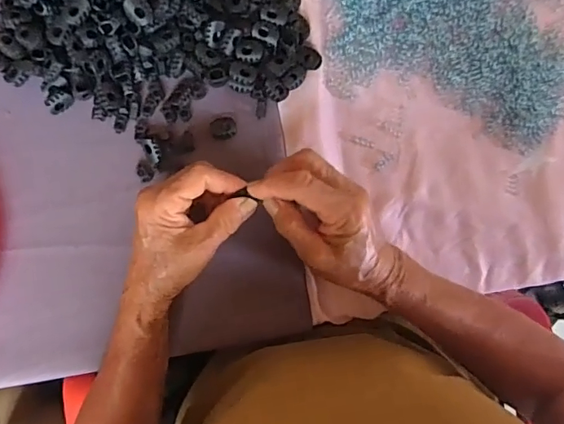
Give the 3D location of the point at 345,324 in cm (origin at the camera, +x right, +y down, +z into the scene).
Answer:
(5.7, 10.1, 43.0)

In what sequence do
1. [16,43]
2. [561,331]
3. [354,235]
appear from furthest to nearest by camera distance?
[561,331] > [16,43] > [354,235]

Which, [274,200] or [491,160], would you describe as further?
[491,160]

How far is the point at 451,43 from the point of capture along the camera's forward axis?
0.400 metres

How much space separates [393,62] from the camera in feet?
1.309

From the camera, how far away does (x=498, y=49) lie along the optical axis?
397 mm

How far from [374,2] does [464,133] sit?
134 mm

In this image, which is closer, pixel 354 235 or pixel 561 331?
pixel 354 235

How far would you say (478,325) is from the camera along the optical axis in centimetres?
37.2

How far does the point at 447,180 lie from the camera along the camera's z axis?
413 mm

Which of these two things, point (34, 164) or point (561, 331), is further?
point (561, 331)

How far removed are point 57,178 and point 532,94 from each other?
0.397 meters

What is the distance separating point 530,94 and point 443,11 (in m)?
0.100

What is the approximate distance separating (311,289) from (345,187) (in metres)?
0.107

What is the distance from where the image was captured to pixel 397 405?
0.296m

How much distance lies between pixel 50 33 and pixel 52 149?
0.088 metres

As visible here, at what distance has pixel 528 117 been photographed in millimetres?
404

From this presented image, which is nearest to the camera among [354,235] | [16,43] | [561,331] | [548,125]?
[354,235]

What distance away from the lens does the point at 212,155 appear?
1.297ft

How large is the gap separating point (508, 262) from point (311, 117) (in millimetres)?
213

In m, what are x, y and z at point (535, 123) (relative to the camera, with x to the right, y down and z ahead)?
(0.215, -0.075, 0.405)

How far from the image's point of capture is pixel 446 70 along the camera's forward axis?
40.3cm

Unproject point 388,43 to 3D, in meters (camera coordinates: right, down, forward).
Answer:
(0.087, -0.138, 0.394)
